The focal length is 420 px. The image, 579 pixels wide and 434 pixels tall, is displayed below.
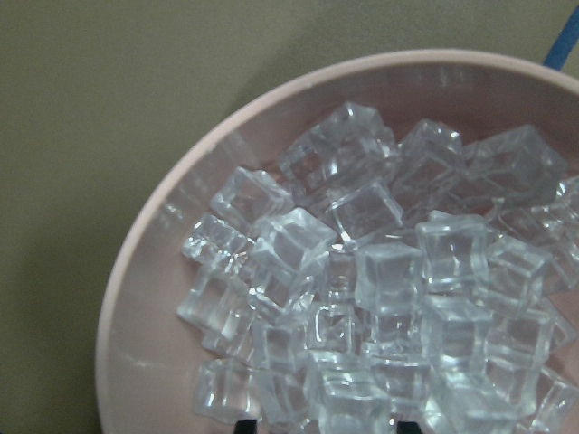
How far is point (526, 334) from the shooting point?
16.7 cm

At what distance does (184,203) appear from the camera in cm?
13.9

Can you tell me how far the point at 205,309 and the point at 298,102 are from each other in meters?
0.10

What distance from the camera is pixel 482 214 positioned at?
6.67 inches

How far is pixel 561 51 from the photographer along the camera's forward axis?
20.9cm

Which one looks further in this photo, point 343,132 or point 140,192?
point 140,192

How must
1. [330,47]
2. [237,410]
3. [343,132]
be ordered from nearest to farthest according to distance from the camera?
1. [343,132]
2. [237,410]
3. [330,47]

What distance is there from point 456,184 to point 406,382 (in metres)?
0.08

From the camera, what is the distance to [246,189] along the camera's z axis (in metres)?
0.16

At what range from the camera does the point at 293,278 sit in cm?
16.6

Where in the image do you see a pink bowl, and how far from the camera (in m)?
[144, 380], 0.152 m

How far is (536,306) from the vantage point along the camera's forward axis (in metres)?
0.17

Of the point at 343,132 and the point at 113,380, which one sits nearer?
the point at 113,380

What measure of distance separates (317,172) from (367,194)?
0.02 m

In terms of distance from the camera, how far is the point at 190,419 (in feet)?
0.58

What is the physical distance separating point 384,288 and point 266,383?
66mm

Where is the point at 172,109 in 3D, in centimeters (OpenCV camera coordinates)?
(-5.9, -5.3, 20.9)

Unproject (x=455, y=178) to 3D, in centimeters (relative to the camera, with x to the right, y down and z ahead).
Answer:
(6.5, -1.5, 16.5)
